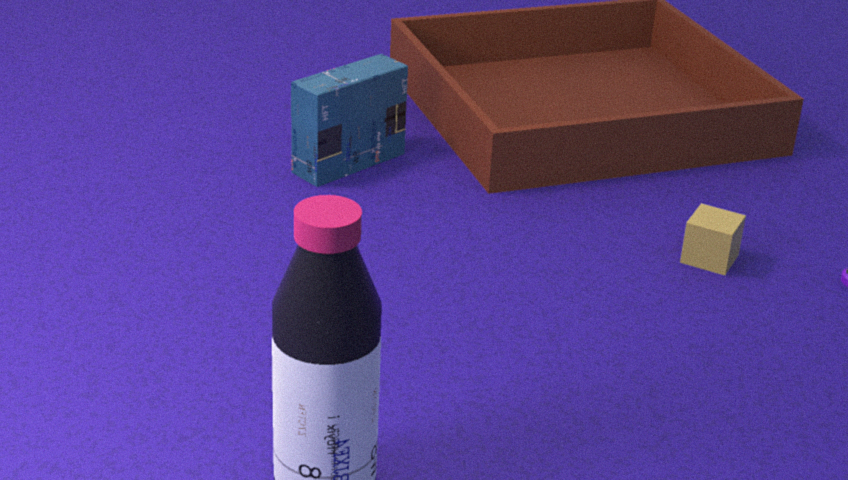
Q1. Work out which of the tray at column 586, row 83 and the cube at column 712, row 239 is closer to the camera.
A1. the cube

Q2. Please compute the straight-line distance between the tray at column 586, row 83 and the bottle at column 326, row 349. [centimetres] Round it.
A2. 60 centimeters

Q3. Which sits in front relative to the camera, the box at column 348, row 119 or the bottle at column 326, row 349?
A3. the bottle

